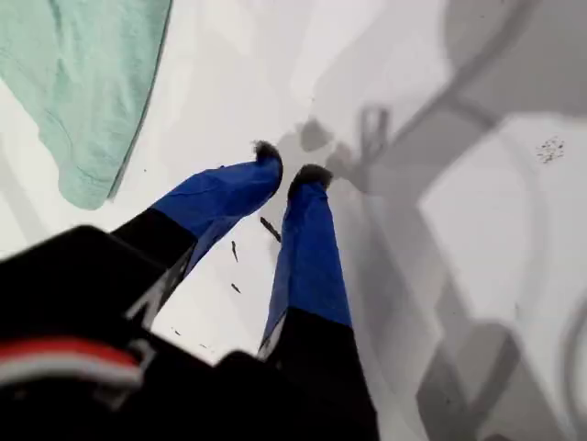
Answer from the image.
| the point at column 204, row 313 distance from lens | 10.4 inches |
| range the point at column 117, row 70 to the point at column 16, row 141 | 6.1 inches |
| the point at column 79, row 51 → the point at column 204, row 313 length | 7.0 inches |
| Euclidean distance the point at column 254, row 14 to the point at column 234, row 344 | 6.7 inches |
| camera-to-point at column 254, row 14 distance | 8.2 inches |
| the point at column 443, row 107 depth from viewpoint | 6.6 inches |
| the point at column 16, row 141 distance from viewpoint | 14.1 inches |
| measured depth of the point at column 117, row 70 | 10.2 inches |
